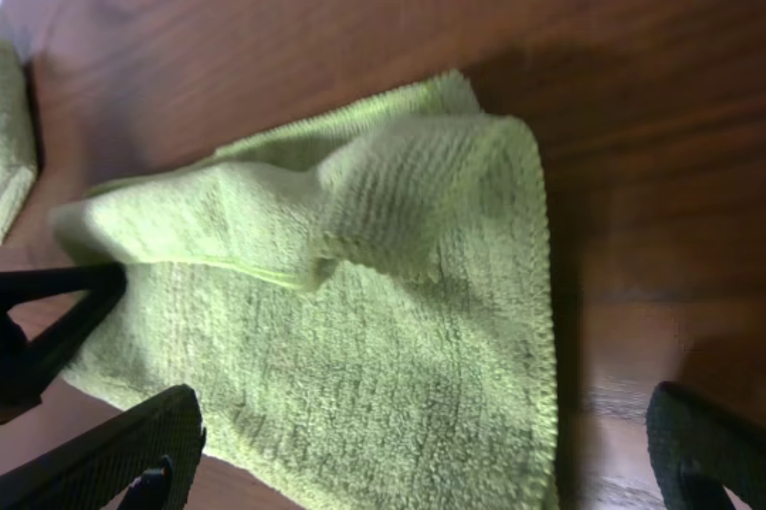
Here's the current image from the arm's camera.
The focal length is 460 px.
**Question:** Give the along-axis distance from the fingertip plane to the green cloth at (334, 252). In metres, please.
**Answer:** Around 0.025 m forward.

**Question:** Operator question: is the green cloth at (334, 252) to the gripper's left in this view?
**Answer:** Yes

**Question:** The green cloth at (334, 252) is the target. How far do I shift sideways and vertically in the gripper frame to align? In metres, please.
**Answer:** The gripper should go 0.019 m left and 0.027 m up.

